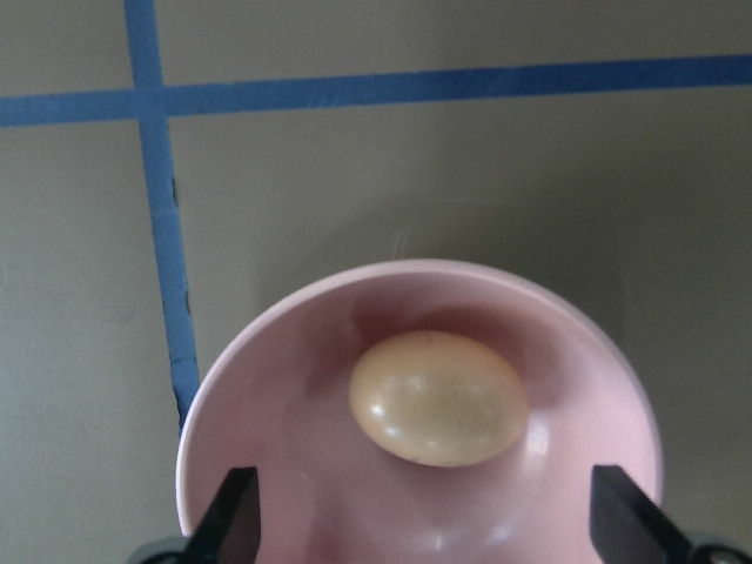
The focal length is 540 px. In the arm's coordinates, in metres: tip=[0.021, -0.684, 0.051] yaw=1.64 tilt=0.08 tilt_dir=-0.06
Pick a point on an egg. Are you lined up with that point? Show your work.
Egg: at (437, 396)
Going straight down, the gripper lands at: (419, 460)
Gap right in the picture ≈ 0.006 m
Gap up in the picture ≈ 0.022 m
Picture right, in the arm's axes = (cos(yaw), sin(yaw)) = (cos(1.64), sin(1.64)) = (-0.069, 0.998)
Picture up, in the arm's axes = (-sin(yaw), cos(yaw)) = (-0.998, -0.069)
Move = gap right × picture right + gap up × picture up = 0.006 × (-0.069, 0.998) + 0.022 × (-0.998, -0.069) = (-0.022, 0.004) m
Goal = tip + move = (0.021, -0.684) + (-0.022, 0.004) = (-0.001, -0.680) m
Distance to move = √((-0.022)² + 0.004²) = 0.022 m
Lined up (within 0.02 m)? 0.022 ≥ 0.02, so no
